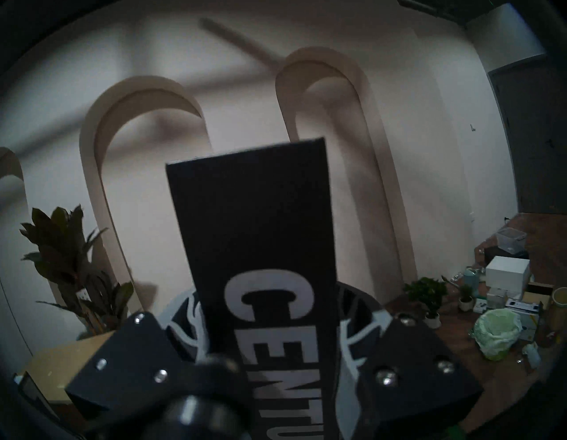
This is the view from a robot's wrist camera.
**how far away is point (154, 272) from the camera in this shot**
Close to 1.39 m.

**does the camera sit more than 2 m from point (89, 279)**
no

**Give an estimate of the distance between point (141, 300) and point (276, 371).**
Around 1.68 m, point to point.

